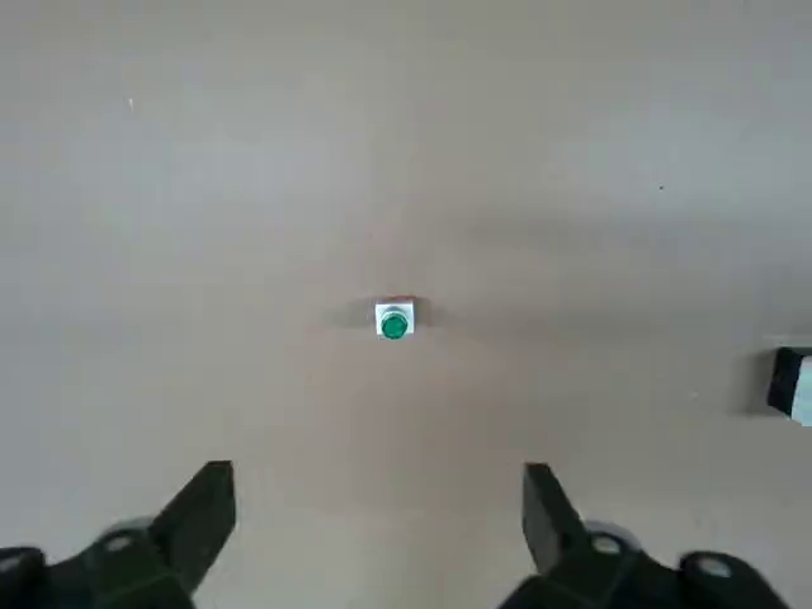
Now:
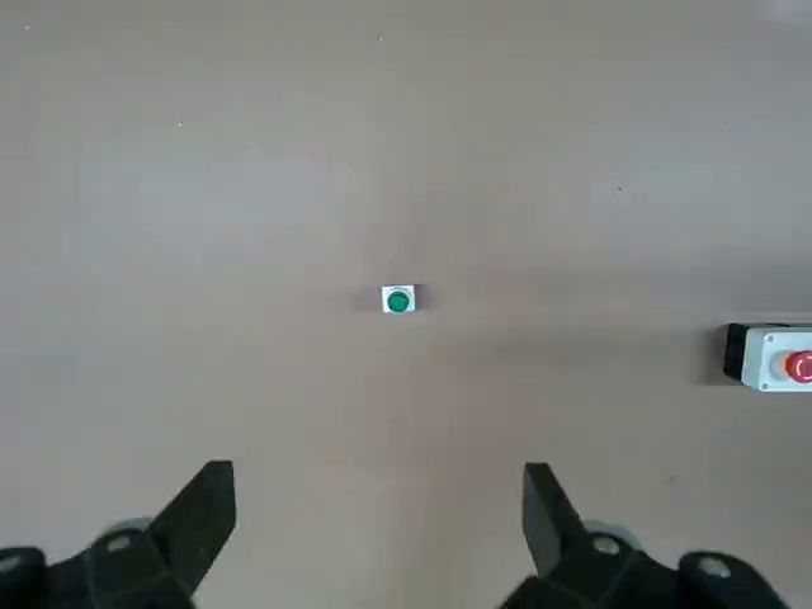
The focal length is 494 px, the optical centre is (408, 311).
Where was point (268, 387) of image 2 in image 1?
[244, 418]
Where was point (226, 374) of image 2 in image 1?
[195, 404]
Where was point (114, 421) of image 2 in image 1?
[68, 456]
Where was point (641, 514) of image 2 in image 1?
[666, 557]
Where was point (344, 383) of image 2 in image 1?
[332, 414]
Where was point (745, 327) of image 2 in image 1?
[799, 355]
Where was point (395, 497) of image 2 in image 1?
[390, 539]
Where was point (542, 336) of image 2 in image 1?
[562, 362]
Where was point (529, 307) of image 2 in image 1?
[548, 329]
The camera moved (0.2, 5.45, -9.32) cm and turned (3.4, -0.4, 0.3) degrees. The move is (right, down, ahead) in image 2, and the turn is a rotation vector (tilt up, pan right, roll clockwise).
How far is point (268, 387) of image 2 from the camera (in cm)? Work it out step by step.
In image 1: (244, 418)
Lens distortion: small
Corrected for the turn = (244, 418) rotated by (-3.4, 0.4, -0.3) degrees = (246, 450)
Parallax in y = 450 - 387 = 63 px
Pixels from centre = 450 - 311 = 139 px
Depth = (focal length · move down - pixels from centre · move ahead) / parallax = (494 · 5.45 - 139 · (-9.32)) / 63 = (2692.3 - (-1295.48)) / 63 = 3987.78 / 63 = 63.3 cm
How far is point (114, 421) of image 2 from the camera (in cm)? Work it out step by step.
In image 1: (68, 456)
Lens distortion: small
Corrected for the turn = (68, 456) rotated by (-3.4, 0.4, -0.3) degrees = (67, 489)
Parallax in y = 489 - 421 = 68 px
Pixels from centre = 489 - 311 = 178 px
Depth = (focal length · move down - pixels from centre · move ahead) / parallax = (494 · 5.45 - 178 · (-9.32)) / 68 = (2692.3 - (-1658.96)) / 68 = 4351.26 / 68 = 64.0 cm
